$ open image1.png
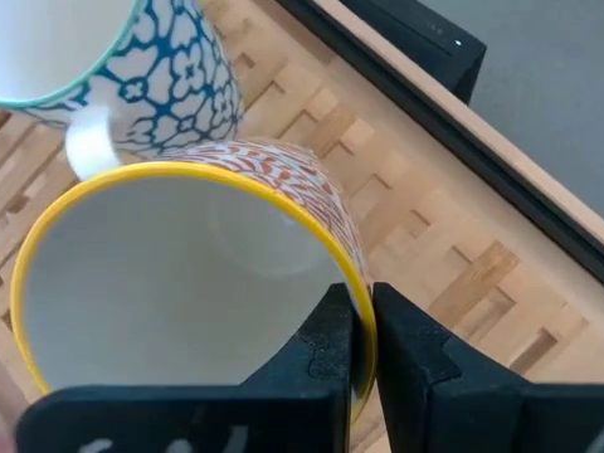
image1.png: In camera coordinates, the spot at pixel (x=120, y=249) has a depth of 12 cm.
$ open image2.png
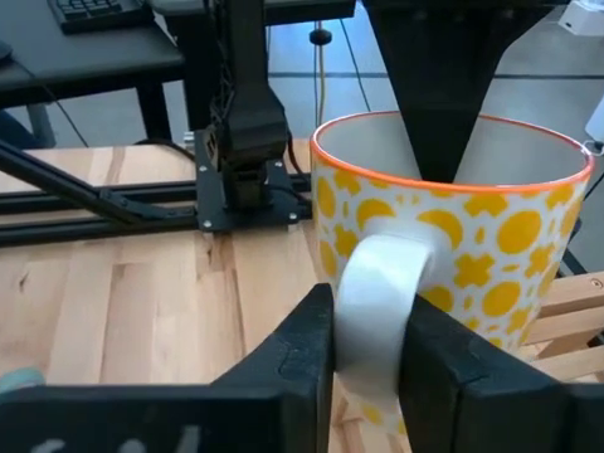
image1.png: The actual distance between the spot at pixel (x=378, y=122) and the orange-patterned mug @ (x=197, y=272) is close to 28 cm.
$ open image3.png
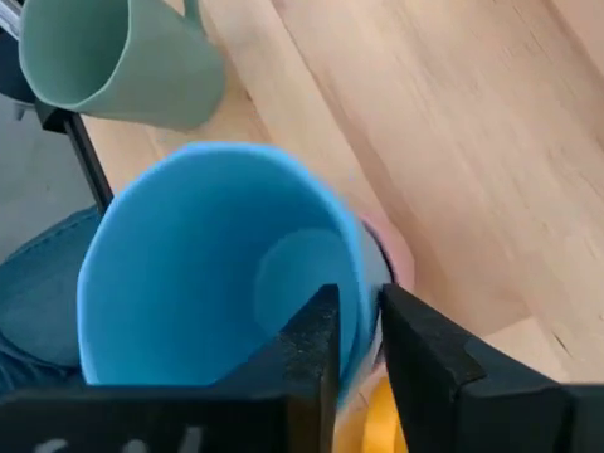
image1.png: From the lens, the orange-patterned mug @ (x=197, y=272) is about 15 cm away.
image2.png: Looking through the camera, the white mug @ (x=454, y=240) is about 10 cm away.
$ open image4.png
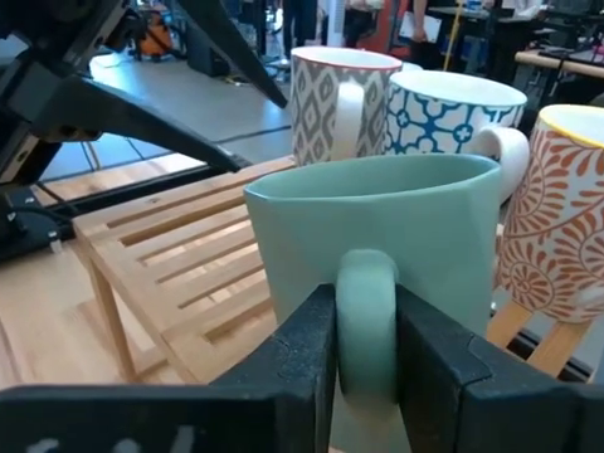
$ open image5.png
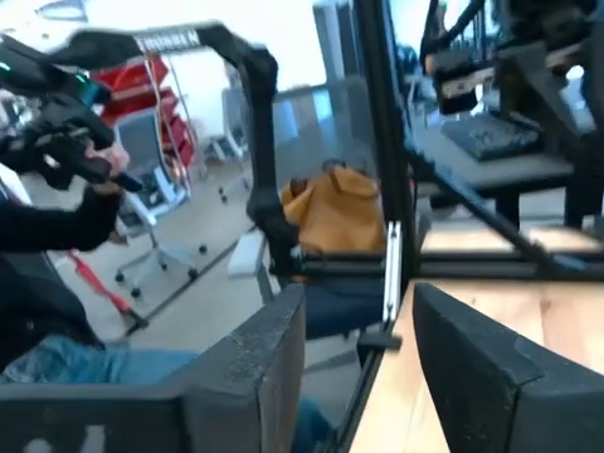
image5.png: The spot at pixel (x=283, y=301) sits 9 cm from the camera.
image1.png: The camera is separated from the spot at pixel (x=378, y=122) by 38 cm.
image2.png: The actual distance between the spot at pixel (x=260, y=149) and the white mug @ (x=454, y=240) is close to 37 cm.
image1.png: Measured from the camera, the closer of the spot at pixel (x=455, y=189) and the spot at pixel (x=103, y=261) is the spot at pixel (x=103, y=261).
